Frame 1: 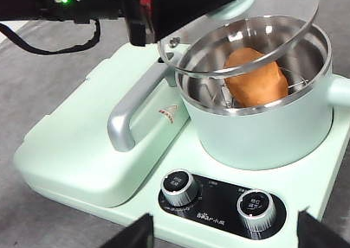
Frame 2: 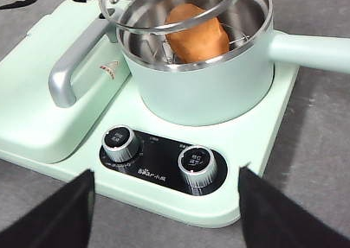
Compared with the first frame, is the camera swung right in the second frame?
yes
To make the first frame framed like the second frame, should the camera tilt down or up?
down
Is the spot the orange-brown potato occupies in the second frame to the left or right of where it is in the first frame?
left
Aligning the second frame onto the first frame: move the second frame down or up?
down
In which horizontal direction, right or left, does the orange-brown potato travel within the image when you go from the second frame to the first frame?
right
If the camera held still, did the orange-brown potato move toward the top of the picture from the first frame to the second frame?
yes
